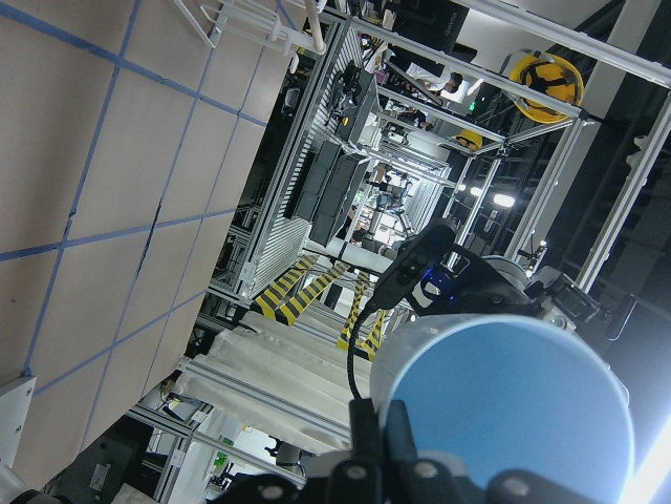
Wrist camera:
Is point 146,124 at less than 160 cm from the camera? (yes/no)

Yes.

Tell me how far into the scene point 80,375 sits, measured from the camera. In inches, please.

Close to 32.5 in.

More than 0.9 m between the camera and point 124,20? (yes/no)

No.

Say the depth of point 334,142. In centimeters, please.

Around 229.4 cm.

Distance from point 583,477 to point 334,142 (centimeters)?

~220.5 cm

